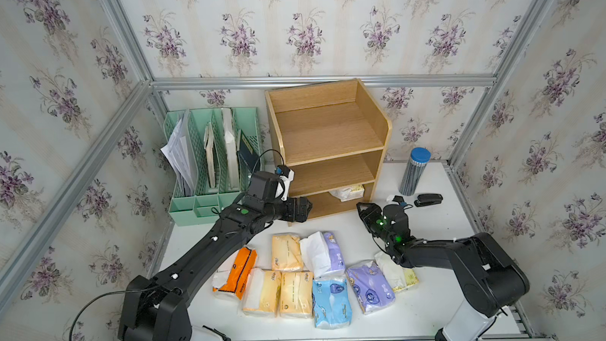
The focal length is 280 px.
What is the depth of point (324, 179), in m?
0.945
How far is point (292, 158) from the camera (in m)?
0.799
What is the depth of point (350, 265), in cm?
88.4
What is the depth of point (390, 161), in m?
1.270
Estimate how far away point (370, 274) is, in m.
0.854
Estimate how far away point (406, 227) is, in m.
0.750
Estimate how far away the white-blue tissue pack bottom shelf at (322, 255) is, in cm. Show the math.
Opposite edges: (314, 234), (331, 276)
Physical size ~ 13.8 cm
Size in the image = sqrt((331 - 314)**2 + (276 - 234)**2) = 45 px
Distance = focal length * physical size / size in the image = 280 * 13.8 / 45 = 85.9 cm
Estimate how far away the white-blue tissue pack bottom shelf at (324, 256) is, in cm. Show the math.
Opposite edges: (308, 262), (339, 249)
Physical size ~ 11.0 cm
Size in the image = sqrt((339 - 308)**2 + (262 - 249)**2) = 34 px
Distance = focal length * physical size / size in the image = 280 * 11.0 / 34 = 90.6 cm
